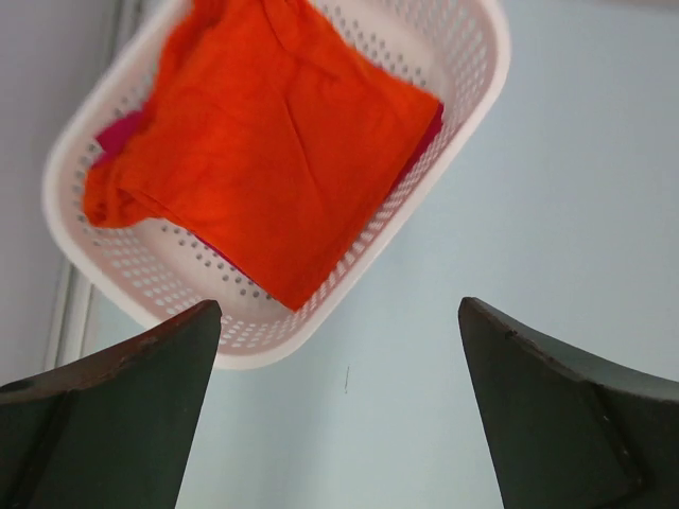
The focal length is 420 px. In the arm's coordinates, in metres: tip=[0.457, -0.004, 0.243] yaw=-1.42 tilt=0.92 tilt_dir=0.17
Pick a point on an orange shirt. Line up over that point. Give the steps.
Orange shirt: pixel (277, 138)
Spot straight below the gripper: (347, 291)
Offset right in the picture ≈ -0.059 m
Offset up in the picture ≈ 0.129 m
Picture right, in the arm's axes = (cos(yaw), sin(yaw)) = (cos(-1.42), sin(-1.42)) = (0.150, -0.989)
Picture up, in the arm's axes = (-sin(yaw), cos(yaw)) = (0.989, 0.150)
Move = offset right × picture right + offset up × picture up = -0.059 × (0.150, -0.989) + 0.129 × (0.989, 0.150) = (0.119, 0.078) m
Goal = tip + move = (0.457, -0.004) + (0.119, 0.078) = (0.576, 0.074) m
Distance to move = √(0.119² + 0.078²) = 0.142 m
Lined up before the move (within 0.02 m)? 0.142 ≥ 0.02, so no
